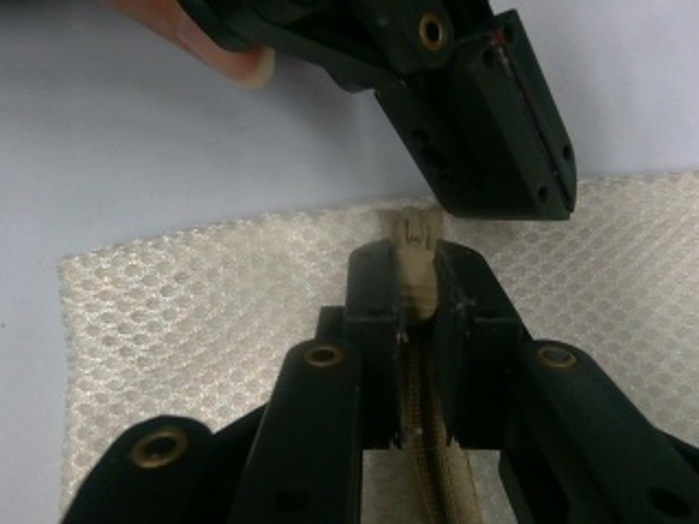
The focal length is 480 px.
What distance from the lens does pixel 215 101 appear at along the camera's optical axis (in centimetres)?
12.9

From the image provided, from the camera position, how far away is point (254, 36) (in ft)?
0.220

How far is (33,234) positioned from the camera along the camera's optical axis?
0.121 m

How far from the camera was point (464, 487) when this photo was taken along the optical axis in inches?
3.46

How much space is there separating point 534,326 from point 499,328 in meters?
0.049

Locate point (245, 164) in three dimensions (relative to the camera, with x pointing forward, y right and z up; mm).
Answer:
(125, -27, 25)

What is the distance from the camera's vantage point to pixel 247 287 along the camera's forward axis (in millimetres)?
114

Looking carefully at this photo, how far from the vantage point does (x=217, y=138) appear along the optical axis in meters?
0.127

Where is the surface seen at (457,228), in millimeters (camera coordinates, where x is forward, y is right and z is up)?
(115, 26, 8)

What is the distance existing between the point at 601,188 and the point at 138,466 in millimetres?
119

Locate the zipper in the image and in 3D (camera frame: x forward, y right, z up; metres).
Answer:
[433,448], at (0.088, 0.016, -0.035)

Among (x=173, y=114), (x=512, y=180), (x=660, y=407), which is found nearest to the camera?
(x=512, y=180)

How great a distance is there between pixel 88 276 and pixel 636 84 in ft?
0.505

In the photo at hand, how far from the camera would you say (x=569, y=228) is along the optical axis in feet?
0.386

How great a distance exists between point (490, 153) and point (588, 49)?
0.080 metres

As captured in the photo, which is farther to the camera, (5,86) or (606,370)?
(5,86)

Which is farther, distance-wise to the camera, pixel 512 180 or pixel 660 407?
pixel 660 407

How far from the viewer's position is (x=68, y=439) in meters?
0.108
